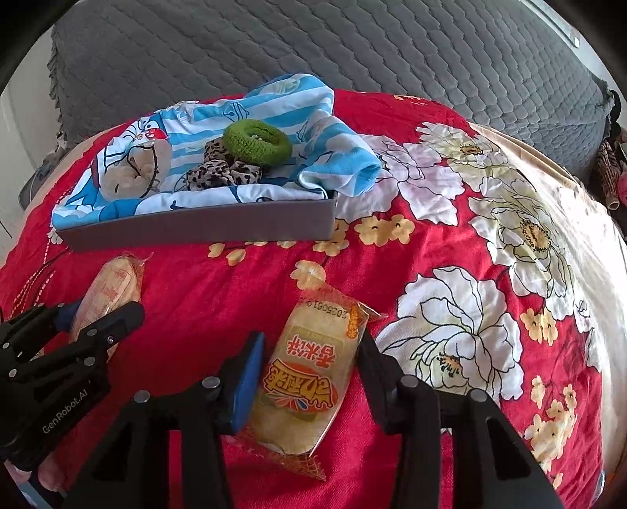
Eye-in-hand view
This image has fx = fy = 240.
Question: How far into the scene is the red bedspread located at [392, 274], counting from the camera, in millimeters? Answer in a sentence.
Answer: From where the picture was taken, the red bedspread located at [392, 274] is about 143 mm away.

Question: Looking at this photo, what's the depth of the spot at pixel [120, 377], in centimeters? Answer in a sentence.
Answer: From the lens, the spot at pixel [120, 377] is about 11.0 cm away.

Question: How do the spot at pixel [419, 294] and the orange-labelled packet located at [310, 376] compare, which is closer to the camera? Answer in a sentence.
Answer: Of the spot at pixel [419, 294] and the orange-labelled packet located at [310, 376], the shallower in depth is the orange-labelled packet located at [310, 376].

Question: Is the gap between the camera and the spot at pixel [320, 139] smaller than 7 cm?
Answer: nope

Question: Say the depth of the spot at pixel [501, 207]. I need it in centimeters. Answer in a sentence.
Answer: The range from the camera to the spot at pixel [501, 207] is 18.8 cm.

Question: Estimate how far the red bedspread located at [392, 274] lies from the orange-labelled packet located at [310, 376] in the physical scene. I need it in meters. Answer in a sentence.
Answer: A string stretched from the orange-labelled packet located at [310, 376] to the red bedspread located at [392, 274] would measure 0.081 m.

